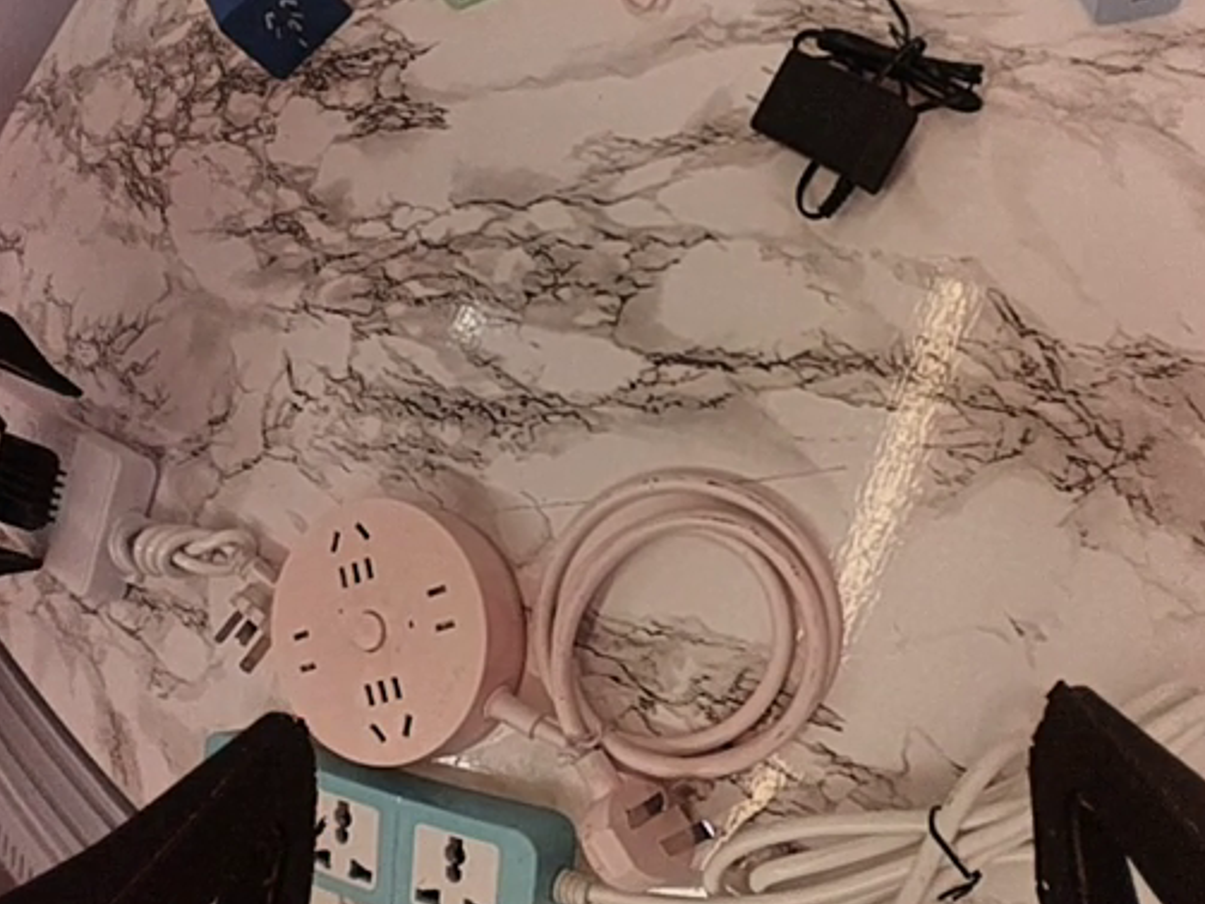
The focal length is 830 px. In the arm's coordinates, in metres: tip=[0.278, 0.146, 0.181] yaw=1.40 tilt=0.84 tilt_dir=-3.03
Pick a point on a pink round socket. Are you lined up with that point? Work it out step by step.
Pink round socket: pixel (382, 636)
Where the gripper would land if lowered straight down: (820, 683)
Offset right in the picture ≈ -0.152 m
Offset up in the picture ≈ 0.014 m
Picture right, in the arm's axes = (cos(yaw), sin(yaw)) = (cos(1.40), sin(1.40)) = (0.170, 0.985)
Picture up, in the arm's axes = (-sin(yaw), cos(yaw)) = (-0.985, 0.170)
Move = offset right * picture right + offset up * picture up = -0.152 * (0.170, 0.985) + 0.014 * (-0.985, 0.170) = (-0.040, -0.147) m
New position = tip + move = (0.278, 0.146) + (-0.040, -0.147) = (0.238, -0.001) m
Length of the move = sqrt((-0.040)^2 + (-0.147)^2) = 0.152 m
Lined up (within 0.02 m)? 0.152 >= 0.02, so no
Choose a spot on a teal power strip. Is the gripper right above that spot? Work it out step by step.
Teal power strip: pixel (425, 859)
Where the gripper would land if lowered straight down: (820, 683)
Offset right in the picture ≈ -0.134 m
Offset up in the picture ≈ -0.066 m
Picture right, in the arm's axes = (cos(yaw), sin(yaw)) = (cos(1.40), sin(1.40)) = (0.170, 0.985)
Picture up, in the arm's axes = (-sin(yaw), cos(yaw)) = (-0.985, 0.170)
Move = offset right * picture right + offset up * picture up = -0.134 * (0.170, 0.985) + (-0.066) * (-0.985, 0.170) = (0.042, -0.143) m
New position = tip + move = (0.278, 0.146) + (0.042, -0.143) = (0.320, 0.003) m
Length of the move = sqrt(0.042^2 + (-0.143)^2) = 0.149 m
Lined up (within 0.02 m)? 0.149 >= 0.02, so no
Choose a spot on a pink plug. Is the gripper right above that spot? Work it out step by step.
Pink plug: pixel (640, 828)
Where the gripper would land if lowered straight down: (820, 683)
Offset right in the picture ≈ -0.055 m
Offset up in the picture ≈ -0.045 m
Picture right, in the arm's axes = (cos(yaw), sin(yaw)) = (cos(1.40), sin(1.40)) = (0.170, 0.985)
Picture up, in the arm's axes = (-sin(yaw), cos(yaw)) = (-0.985, 0.170)
Move = offset right * picture right + offset up * picture up = -0.055 * (0.170, 0.985) + (-0.045) * (-0.985, 0.170) = (0.035, -0.062) m
New position = tip + move = (0.278, 0.146) + (0.035, -0.062) = (0.313, 0.084) m
Length of the move = sqrt(0.035^2 + (-0.062)^2) = 0.071 m
Lined up (within 0.02 m)? 0.071 >= 0.02, so no
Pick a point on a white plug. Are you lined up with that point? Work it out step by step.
White plug: pixel (245, 619)
Where the gripper would land if lowered straight down: (820, 683)
Offset right in the picture ≈ -0.234 m
Offset up in the picture ≈ 0.016 m
Picture right, in the arm's axes = (cos(yaw), sin(yaw)) = (cos(1.40), sin(1.40)) = (0.170, 0.985)
Picture up, in the arm's axes = (-sin(yaw), cos(yaw)) = (-0.985, 0.170)
Move = offset right * picture right + offset up * picture up = -0.234 * (0.170, 0.985) + 0.016 * (-0.985, 0.170) = (-0.056, -0.228) m
New position = tip + move = (0.278, 0.146) + (-0.056, -0.228) = (0.222, -0.082) m
Length of the move = sqrt((-0.056)^2 + (-0.228)^2) = 0.235 m
Lined up (within 0.02 m)? 0.235 >= 0.02, so no
